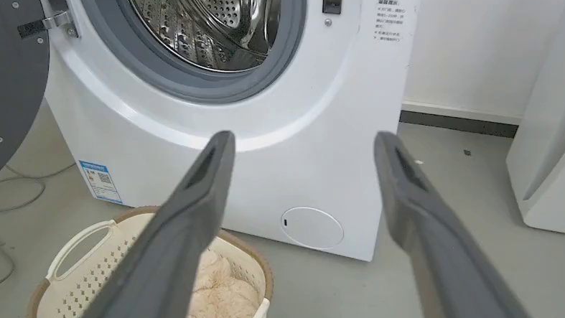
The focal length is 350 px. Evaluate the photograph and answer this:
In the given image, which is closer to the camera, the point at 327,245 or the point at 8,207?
the point at 327,245

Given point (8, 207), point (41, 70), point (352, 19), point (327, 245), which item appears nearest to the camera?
point (352, 19)

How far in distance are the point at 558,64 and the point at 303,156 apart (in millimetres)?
506

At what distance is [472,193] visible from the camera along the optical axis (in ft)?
2.66

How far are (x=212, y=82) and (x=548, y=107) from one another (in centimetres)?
62.2

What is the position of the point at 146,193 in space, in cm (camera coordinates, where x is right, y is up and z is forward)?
(-27.4, -6.7, 73.3)

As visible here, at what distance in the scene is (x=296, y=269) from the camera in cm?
68.9

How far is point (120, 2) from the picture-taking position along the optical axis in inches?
21.72

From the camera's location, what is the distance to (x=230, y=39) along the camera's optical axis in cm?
85.7

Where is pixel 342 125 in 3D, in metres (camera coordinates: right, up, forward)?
(0.083, 0.046, 0.482)

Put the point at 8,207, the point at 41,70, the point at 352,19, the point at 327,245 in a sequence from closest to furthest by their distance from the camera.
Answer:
the point at 352,19 → the point at 41,70 → the point at 327,245 → the point at 8,207

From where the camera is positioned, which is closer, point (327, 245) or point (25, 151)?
point (327, 245)

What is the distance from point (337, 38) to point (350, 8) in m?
0.04

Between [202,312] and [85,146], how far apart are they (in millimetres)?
408

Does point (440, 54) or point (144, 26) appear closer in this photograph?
point (144, 26)

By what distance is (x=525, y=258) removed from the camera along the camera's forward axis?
676 mm

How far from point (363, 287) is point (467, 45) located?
2.048 ft

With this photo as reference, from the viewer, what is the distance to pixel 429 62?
890mm

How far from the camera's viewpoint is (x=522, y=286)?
2.087 ft

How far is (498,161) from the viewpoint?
34.98 inches

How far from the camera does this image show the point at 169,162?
64.8 centimetres

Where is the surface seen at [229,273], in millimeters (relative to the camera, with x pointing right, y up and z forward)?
(-78, -169, 548)

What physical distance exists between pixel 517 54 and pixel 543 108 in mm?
226
